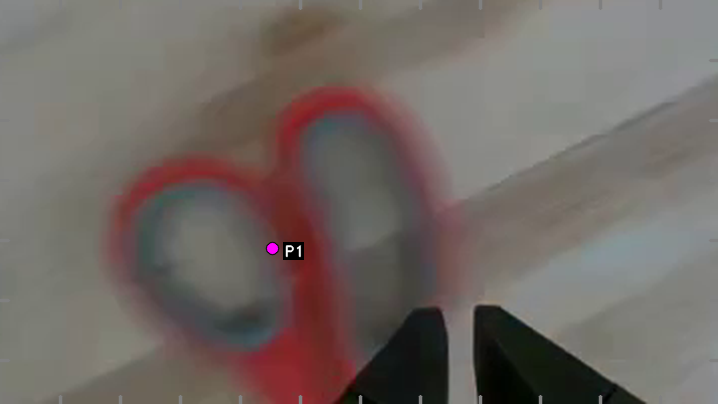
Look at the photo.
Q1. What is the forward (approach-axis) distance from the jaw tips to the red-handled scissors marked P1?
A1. 4.4 centimeters

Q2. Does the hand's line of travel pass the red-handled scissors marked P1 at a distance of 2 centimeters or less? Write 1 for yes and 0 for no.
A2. 0

